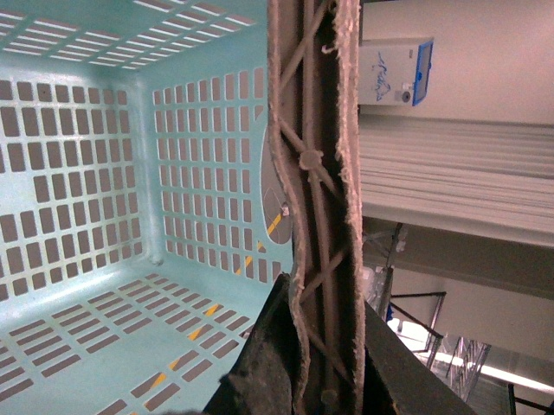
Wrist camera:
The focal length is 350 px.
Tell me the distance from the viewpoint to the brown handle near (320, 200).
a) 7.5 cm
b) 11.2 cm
a) 7.5 cm
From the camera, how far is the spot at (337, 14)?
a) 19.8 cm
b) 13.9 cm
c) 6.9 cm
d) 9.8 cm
c) 6.9 cm
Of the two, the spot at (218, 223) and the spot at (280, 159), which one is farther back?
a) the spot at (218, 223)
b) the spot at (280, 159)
a) the spot at (218, 223)
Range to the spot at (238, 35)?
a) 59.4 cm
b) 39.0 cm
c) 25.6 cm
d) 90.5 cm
c) 25.6 cm
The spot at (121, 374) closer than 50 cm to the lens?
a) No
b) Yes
b) Yes
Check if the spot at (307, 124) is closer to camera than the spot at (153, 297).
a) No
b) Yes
b) Yes
